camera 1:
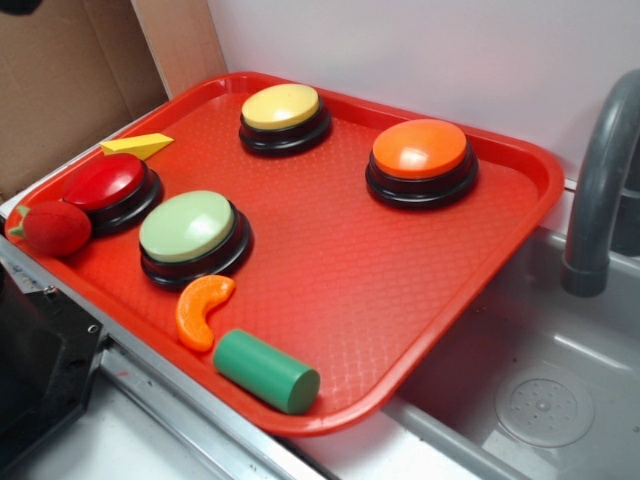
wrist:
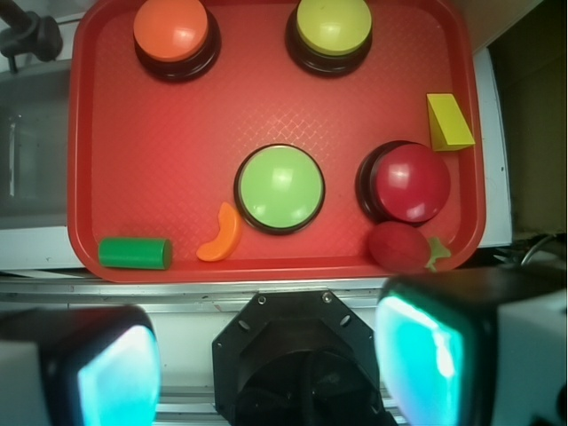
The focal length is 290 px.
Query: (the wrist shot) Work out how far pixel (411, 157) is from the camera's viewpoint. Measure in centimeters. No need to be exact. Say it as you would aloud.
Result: twenty-six centimetres
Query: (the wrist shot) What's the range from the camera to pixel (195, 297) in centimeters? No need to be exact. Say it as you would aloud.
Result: twenty-nine centimetres
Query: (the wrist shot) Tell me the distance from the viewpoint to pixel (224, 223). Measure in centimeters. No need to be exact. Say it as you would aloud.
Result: twenty-eight centimetres
